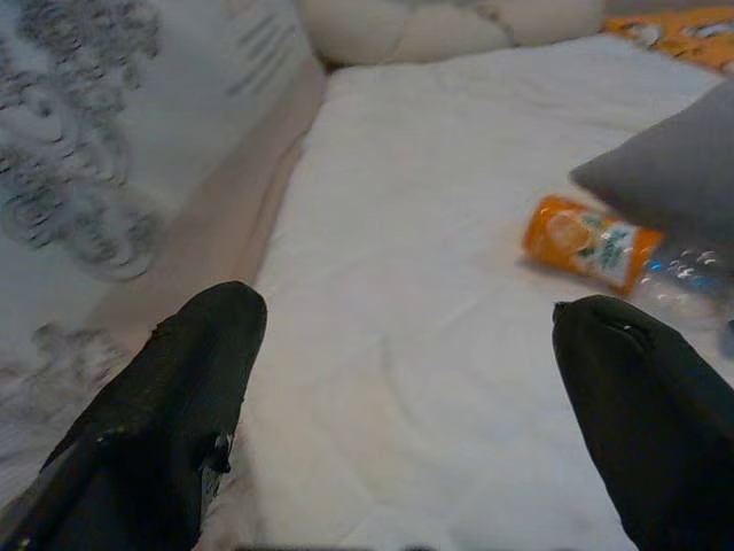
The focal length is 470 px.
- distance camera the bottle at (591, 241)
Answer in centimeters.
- ~37.2 centimeters
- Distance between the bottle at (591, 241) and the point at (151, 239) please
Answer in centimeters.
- ~33.9 centimeters
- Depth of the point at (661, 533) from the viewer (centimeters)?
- ~6.6 centimeters
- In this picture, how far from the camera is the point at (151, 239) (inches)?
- ~13.6 inches
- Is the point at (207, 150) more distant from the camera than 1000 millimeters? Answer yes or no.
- no
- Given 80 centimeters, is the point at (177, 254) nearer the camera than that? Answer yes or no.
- yes
